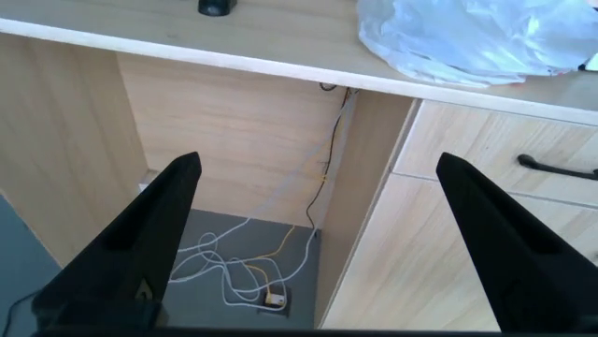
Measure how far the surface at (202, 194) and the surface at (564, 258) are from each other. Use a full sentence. The direct distance between the surface at (202, 194) and the surface at (564, 258) works out to 1.28 metres.
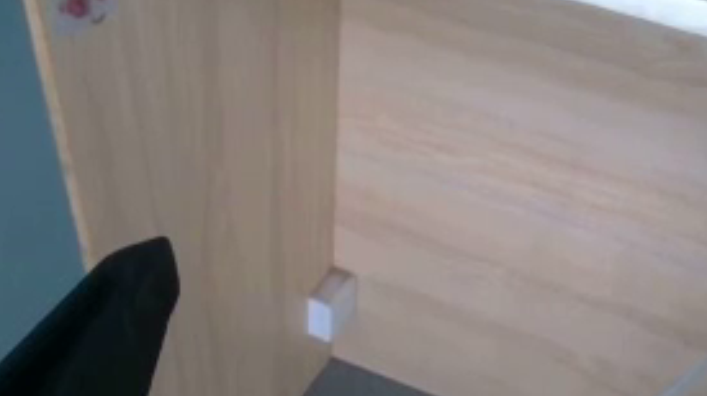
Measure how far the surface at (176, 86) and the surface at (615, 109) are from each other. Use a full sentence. The direct distance between the surface at (176, 86) and the surface at (615, 109) works out to 0.48 metres.
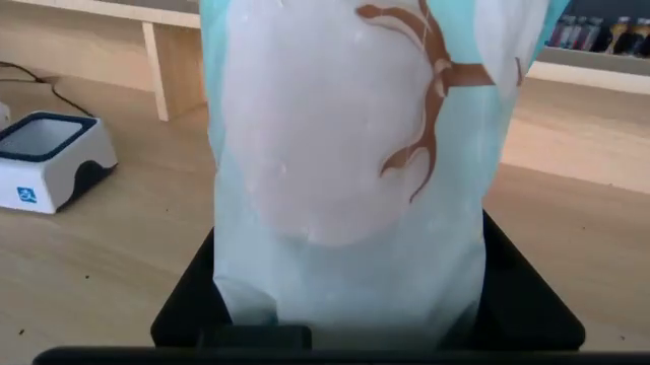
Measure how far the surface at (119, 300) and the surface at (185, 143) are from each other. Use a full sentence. The direct distance between the surface at (119, 300) and the surface at (185, 143) works out to 0.25 metres.
